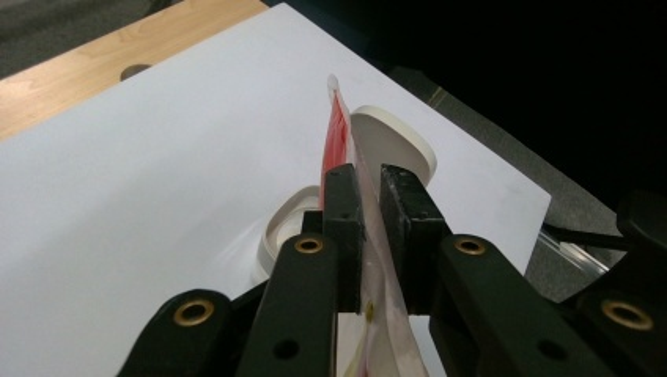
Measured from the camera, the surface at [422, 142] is 22 cm away.
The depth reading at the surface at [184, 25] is 48 cm.
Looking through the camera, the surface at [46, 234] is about 29 cm away.
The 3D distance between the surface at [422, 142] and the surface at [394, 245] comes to 14 cm.
